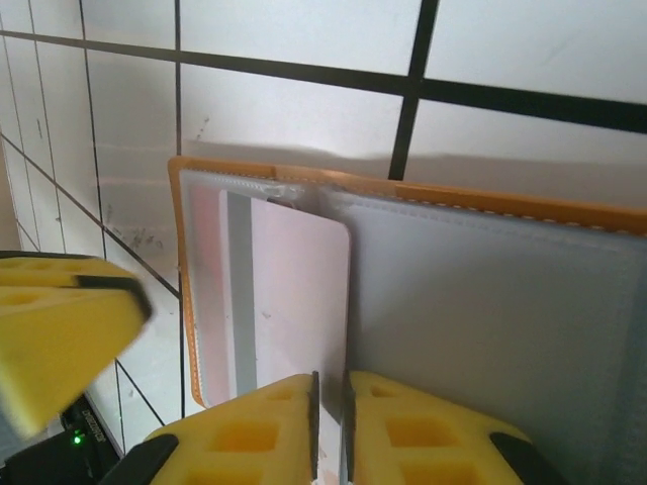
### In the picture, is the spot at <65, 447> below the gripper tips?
yes

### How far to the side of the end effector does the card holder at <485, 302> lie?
24 millimeters right

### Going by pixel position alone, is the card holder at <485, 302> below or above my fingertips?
above

